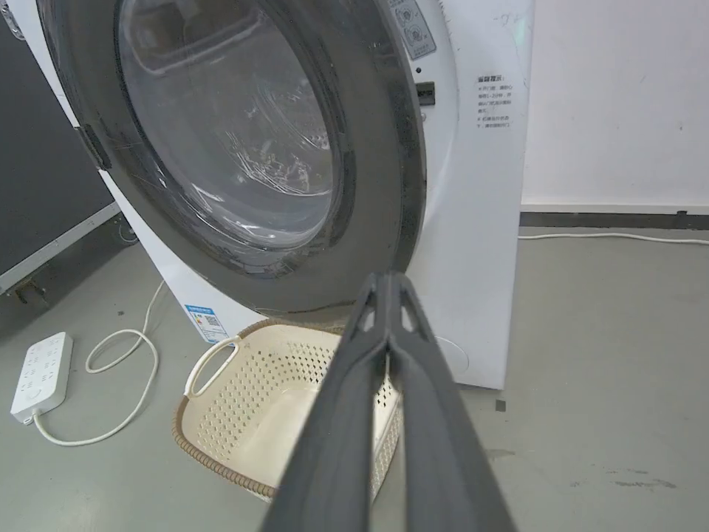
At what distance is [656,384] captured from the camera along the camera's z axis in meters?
0.551

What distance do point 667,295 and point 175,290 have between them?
0.973m

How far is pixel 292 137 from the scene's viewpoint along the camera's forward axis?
1.500 ft

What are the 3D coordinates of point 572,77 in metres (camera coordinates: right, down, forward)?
(0.455, -0.395, 0.715)

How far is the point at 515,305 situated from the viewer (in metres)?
0.748

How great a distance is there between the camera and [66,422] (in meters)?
0.751

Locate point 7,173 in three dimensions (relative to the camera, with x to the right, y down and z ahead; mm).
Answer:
(-904, -242, 960)

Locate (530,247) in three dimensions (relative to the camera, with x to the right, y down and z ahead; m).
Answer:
(0.443, -0.048, 0.886)

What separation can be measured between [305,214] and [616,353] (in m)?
0.590

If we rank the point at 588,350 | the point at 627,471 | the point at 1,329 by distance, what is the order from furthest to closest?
the point at 1,329 → the point at 588,350 → the point at 627,471

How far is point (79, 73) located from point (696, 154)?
1.101 metres

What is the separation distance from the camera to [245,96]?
1.466 feet

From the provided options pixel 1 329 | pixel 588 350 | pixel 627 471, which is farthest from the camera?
pixel 1 329

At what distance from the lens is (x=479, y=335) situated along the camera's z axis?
511 millimetres

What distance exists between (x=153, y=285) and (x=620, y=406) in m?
1.183

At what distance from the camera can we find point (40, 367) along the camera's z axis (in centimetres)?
86.3

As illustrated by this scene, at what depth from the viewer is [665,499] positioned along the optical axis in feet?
1.420

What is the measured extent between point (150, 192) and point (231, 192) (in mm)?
109

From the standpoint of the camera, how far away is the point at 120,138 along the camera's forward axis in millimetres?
487

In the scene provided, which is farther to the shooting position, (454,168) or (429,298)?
(429,298)

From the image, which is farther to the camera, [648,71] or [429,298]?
[648,71]

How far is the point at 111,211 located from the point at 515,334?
1.290 meters

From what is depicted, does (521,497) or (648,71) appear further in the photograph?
(648,71)
